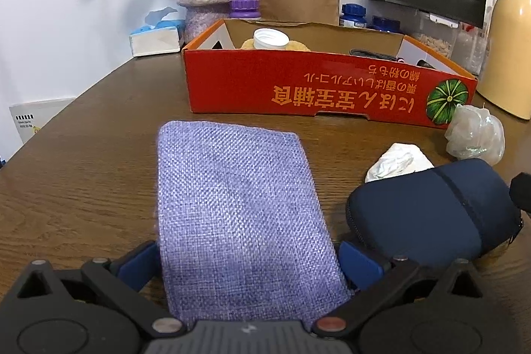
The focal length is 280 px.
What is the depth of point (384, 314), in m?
0.059
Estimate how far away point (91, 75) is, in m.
0.718
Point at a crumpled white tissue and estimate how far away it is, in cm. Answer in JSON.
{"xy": [398, 162], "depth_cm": 19.2}
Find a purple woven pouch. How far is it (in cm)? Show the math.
Pixel: (241, 209)
Opposite edges: (157, 223), (325, 223)
Apparent size = 325 - 157 = 168 px
Physical size: about 9.1 cm
Depth = focal length * physical size / apparent size = 280 * 9.1 / 168 = 15.2 cm
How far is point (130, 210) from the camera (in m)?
0.182
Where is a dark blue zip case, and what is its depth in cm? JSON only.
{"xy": [432, 213], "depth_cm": 12.9}
